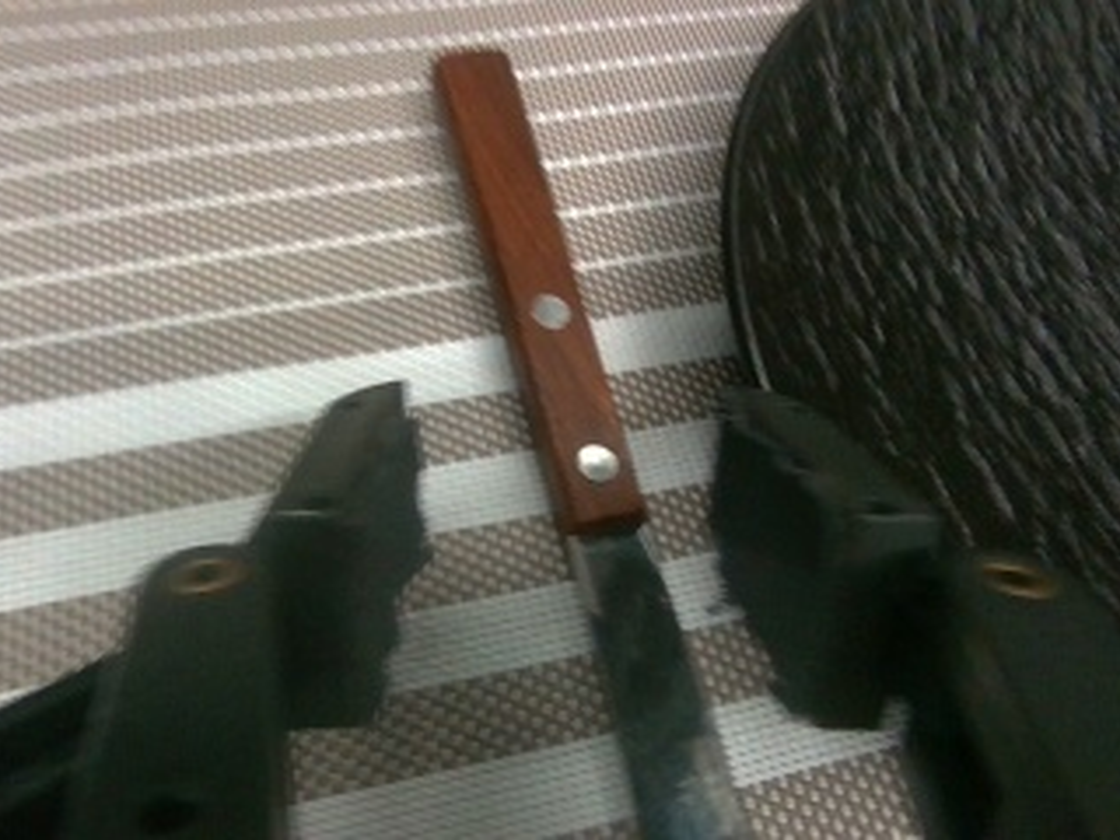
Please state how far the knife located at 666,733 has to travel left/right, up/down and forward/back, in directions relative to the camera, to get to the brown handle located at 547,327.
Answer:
0.6 inches left, then 2.3 inches up, then 0.8 inches forward.
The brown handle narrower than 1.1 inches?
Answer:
Yes.
